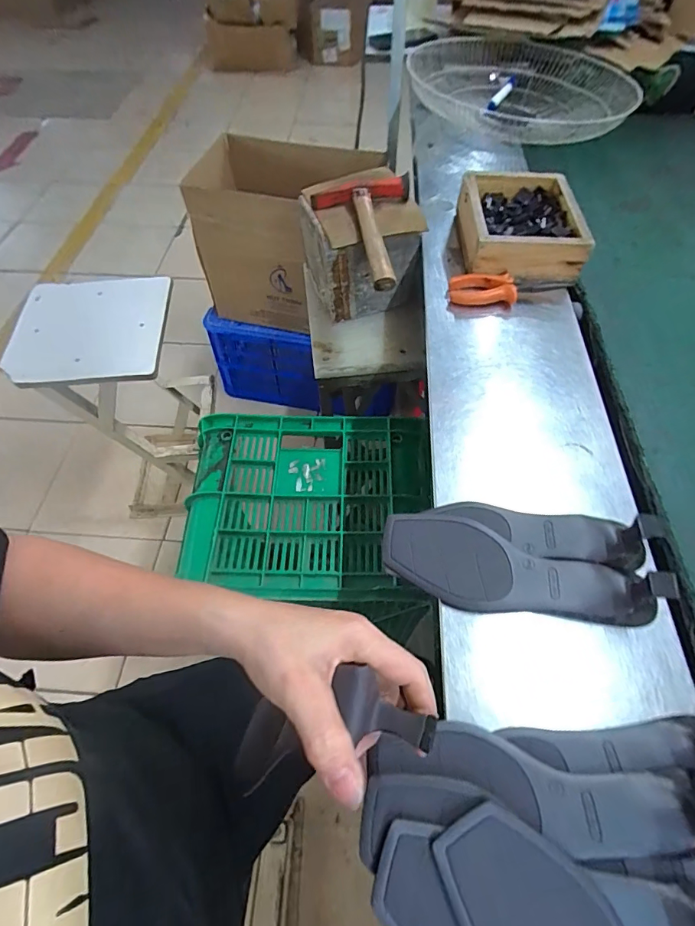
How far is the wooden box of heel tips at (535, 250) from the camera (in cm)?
63.9
